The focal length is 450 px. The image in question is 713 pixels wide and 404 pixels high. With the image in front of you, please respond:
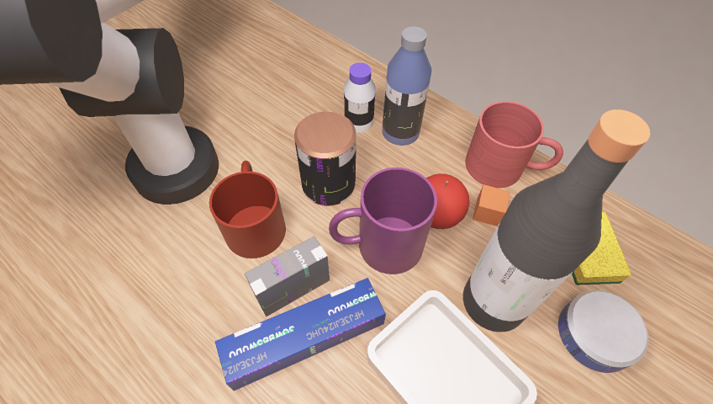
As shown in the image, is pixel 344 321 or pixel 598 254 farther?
pixel 598 254

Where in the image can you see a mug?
(248, 207)

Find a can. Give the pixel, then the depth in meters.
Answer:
(326, 157), 0.512 meters

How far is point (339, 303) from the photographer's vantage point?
1.608ft

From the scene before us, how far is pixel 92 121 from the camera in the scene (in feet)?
2.233

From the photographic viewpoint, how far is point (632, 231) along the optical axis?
0.586m

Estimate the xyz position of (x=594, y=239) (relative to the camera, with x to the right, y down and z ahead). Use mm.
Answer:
(189, 30, 352)

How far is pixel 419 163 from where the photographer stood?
644 millimetres

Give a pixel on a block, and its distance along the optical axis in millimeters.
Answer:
(491, 205), 564 millimeters

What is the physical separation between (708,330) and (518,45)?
1.522 m

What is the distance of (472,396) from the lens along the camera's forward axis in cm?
47.0

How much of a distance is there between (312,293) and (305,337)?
0.241 ft

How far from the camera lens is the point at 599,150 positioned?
28.6cm

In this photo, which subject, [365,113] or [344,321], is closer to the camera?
[344,321]

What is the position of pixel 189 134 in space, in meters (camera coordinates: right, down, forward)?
(-0.234, -0.095, 0.623)

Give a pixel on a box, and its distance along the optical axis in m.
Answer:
(289, 275), 0.471 m

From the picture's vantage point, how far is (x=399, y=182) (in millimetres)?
521

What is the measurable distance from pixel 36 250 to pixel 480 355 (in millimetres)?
555

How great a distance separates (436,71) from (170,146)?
53.10 inches

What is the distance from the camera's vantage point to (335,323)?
0.478m

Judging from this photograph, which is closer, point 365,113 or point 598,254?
point 598,254
